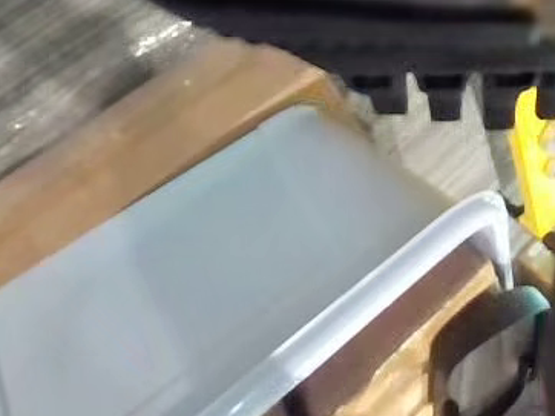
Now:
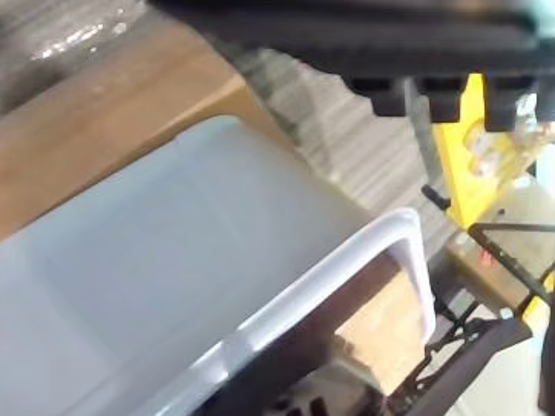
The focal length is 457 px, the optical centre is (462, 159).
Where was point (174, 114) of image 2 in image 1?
[256, 103]
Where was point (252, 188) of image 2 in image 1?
[332, 172]
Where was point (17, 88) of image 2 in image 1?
[114, 83]
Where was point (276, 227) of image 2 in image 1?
[357, 212]
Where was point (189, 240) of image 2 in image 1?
[271, 225]
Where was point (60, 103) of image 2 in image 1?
[153, 97]
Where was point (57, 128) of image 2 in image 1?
[150, 119]
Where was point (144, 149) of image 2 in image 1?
[229, 138]
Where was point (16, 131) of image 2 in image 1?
[113, 123]
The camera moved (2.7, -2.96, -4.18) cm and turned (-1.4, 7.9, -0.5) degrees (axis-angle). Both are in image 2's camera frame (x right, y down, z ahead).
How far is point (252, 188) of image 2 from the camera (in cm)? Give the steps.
In image 1: (332, 172)
Lens distortion: small
With the camera's turn undone = (332, 172) rotated by (1.4, -7.9, 0.5) degrees = (261, 160)
Shift in y = 160 - 188 = -28 px
Pixels from centre = 160 - 159 = 1 px
Depth = (focal length * move down - pixels from centre * move ahead) / shift = (457 * (-2.96) - 1 * (-4.18)) / (-28) = (-1352.72 - (-4.18)) / (-28) = -1348.54 / (-28) = 48.2 cm
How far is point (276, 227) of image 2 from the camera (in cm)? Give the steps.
In image 1: (357, 212)
Lens distortion: small
With the camera's turn undone = (357, 212) rotated by (1.4, -7.9, 0.5) degrees = (288, 201)
Shift in y = 201 - 227 = -26 px
Pixels from centre = 201 - 159 = 42 px
Depth = (focal length * move down - pixels from centre * move ahead) / shift = (457 * (-2.96) - 42 * (-4.18)) / (-26) = (-1352.72 - (-175.56)) / (-26) = -1177.16 / (-26) = 45.3 cm
